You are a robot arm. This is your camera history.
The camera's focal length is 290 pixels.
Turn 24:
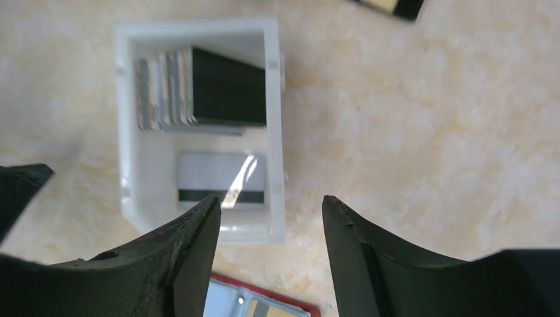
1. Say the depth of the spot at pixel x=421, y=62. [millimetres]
It's about 277 mm away.
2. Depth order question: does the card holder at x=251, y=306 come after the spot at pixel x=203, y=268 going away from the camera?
Yes.
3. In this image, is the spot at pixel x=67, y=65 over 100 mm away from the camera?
Yes.
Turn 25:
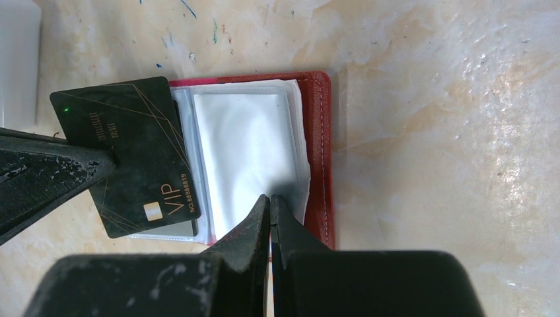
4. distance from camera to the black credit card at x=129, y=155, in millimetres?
156 mm or so.
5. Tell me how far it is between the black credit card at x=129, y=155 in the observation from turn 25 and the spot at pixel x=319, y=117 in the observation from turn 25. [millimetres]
It comes to 106 mm.
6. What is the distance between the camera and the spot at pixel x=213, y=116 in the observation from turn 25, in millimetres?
Roughly 149 mm from the viewpoint.
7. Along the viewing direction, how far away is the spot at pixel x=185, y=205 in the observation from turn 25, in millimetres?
Depth: 168 mm.
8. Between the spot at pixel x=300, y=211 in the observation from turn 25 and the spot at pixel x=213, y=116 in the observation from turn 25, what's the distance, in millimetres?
Roughly 66 mm.
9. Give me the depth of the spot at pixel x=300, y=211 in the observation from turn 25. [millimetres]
The camera is 142 mm from the spot at pixel x=300, y=211 in the observation from turn 25.
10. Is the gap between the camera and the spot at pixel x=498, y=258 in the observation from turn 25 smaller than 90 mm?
No.
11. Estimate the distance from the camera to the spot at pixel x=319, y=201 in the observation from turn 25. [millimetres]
Around 140 mm.
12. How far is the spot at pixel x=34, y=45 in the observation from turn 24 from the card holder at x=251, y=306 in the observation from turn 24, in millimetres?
It's about 343 mm.
